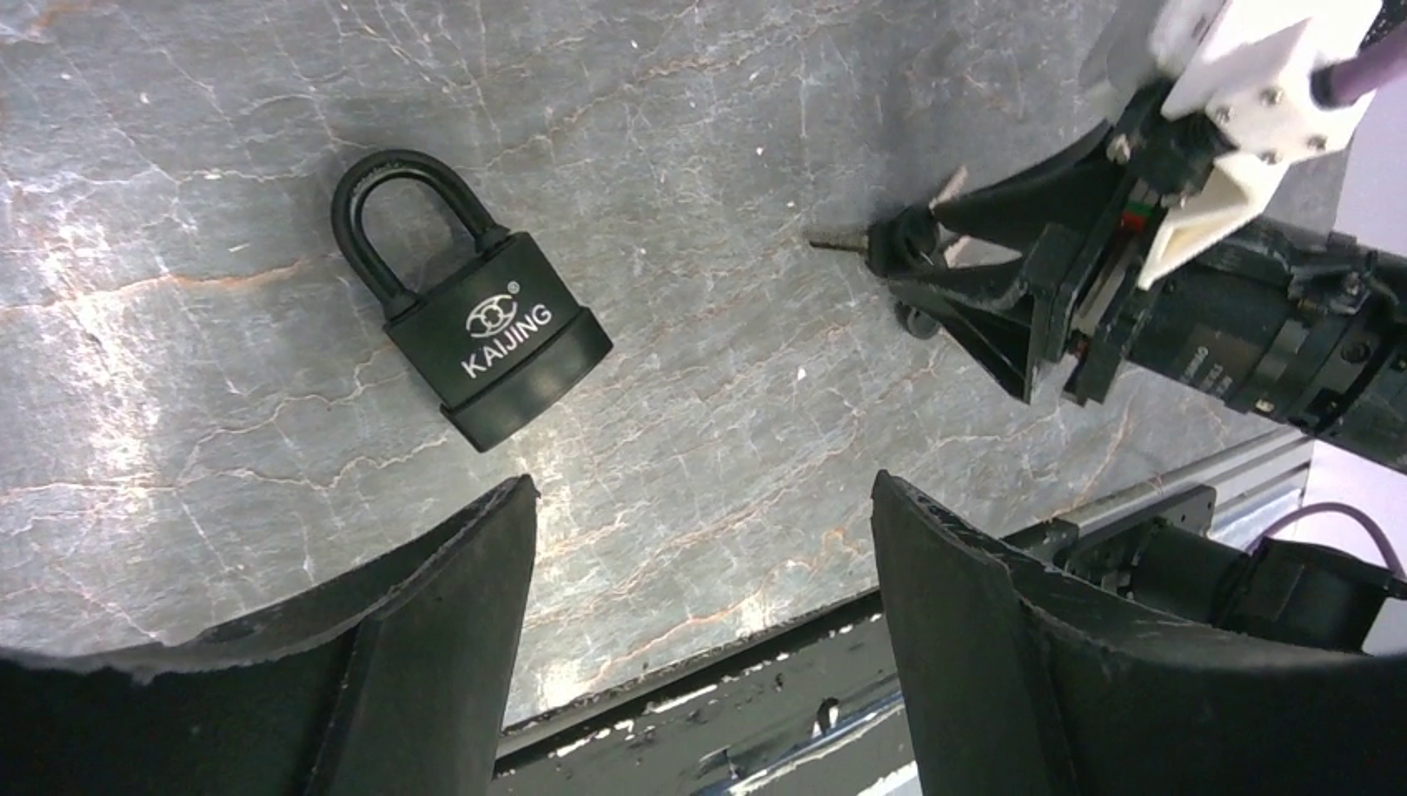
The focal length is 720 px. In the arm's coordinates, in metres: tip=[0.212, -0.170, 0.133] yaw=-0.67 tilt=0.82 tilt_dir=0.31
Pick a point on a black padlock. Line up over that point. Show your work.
Black padlock: at (495, 335)
Where the gripper would land: (550, 400)
Error right in the image: about -0.016 m
Error up in the image: about 0.022 m
Image right, in the arm's axes = (cos(yaw), sin(yaw)) = (cos(-0.67), sin(-0.67)) = (0.784, -0.621)
Image up, in the arm's axes = (-sin(yaw), cos(yaw)) = (0.621, 0.784)
Move = error right * image right + error up * image up = -0.016 * (0.784, -0.621) + 0.022 * (0.621, 0.784) = (0.001, 0.027) m
Goal = tip + move = (0.212, -0.170) + (0.001, 0.027) = (0.213, -0.143) m
Length of the move = sqrt(0.001^2 + 0.027^2) = 0.027 m
Lined up before moving (within 0.02 m)? 0.027 >= 0.02, so no
